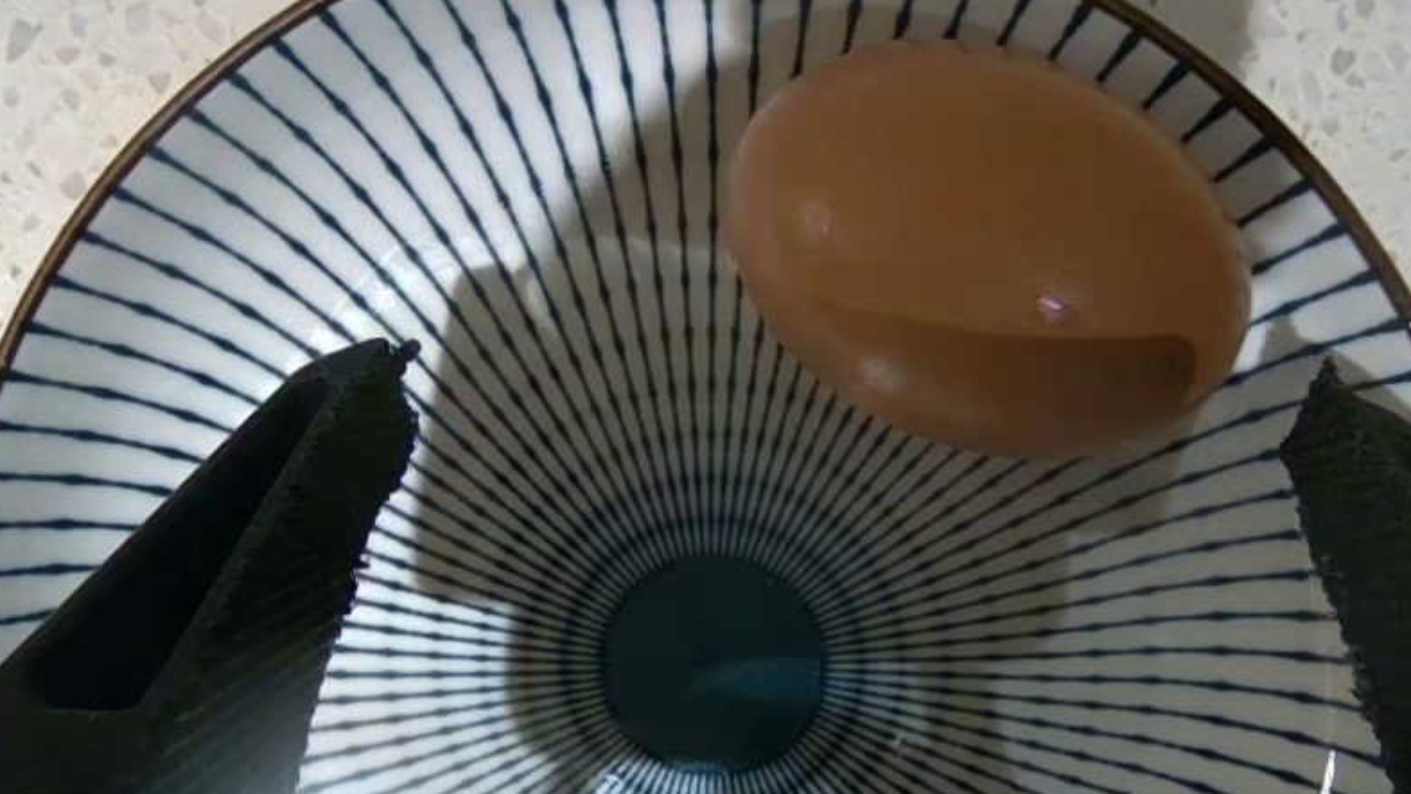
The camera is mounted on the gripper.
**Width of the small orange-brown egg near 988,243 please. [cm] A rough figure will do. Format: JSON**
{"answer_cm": 6}

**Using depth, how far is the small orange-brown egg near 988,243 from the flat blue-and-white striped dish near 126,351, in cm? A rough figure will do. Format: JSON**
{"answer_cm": 10}

